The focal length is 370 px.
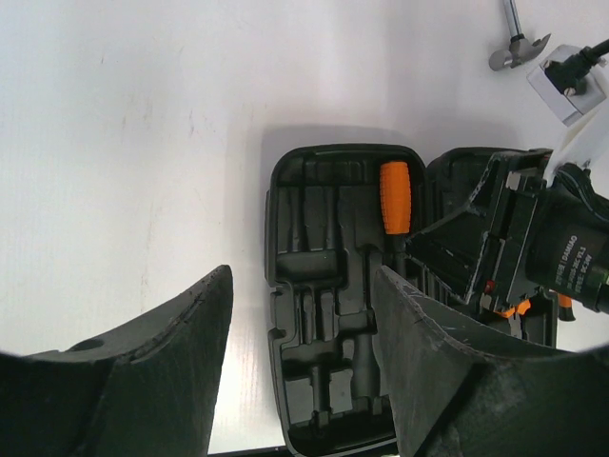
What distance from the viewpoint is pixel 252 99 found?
30.7 centimetres

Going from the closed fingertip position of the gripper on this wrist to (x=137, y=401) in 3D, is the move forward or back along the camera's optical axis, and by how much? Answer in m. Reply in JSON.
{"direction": "back", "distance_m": 0.083}

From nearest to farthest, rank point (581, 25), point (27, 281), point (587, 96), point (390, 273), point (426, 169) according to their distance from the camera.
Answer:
point (390, 273), point (587, 96), point (27, 281), point (426, 169), point (581, 25)

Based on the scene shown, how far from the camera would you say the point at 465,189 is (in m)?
0.375

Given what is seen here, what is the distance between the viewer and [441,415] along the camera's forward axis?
75mm

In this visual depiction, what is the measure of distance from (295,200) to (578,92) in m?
0.191

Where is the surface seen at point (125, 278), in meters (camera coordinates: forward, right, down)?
(0.278, -0.138, 0.040)

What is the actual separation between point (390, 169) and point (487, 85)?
0.162 m

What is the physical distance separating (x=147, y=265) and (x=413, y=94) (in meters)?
0.285

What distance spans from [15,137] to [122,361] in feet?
0.895

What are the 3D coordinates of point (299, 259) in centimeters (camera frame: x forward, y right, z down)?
(30.3, -0.6, 2.7)

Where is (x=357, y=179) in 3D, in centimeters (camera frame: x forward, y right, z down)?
(32.4, 4.5, -4.1)

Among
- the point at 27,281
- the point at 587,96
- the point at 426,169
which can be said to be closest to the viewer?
the point at 587,96

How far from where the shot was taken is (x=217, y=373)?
124mm

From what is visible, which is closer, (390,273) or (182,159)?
(390,273)

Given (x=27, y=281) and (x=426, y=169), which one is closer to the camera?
(x=27, y=281)

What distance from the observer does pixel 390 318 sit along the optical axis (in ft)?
0.387

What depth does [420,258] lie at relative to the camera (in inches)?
11.78

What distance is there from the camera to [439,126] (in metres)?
0.367

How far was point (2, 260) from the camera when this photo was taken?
0.254 metres

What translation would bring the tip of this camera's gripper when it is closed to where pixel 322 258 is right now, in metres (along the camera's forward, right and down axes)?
(0.161, 0.015, 0.009)

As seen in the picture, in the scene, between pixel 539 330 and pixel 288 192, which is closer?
pixel 288 192

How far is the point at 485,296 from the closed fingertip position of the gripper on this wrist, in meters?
0.144

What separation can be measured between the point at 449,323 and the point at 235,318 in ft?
0.792

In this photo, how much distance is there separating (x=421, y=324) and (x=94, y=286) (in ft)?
0.861

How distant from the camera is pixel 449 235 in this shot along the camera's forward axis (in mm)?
272

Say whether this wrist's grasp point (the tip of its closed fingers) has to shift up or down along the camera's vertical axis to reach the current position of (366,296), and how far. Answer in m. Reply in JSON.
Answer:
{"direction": "down", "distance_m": 0.041}
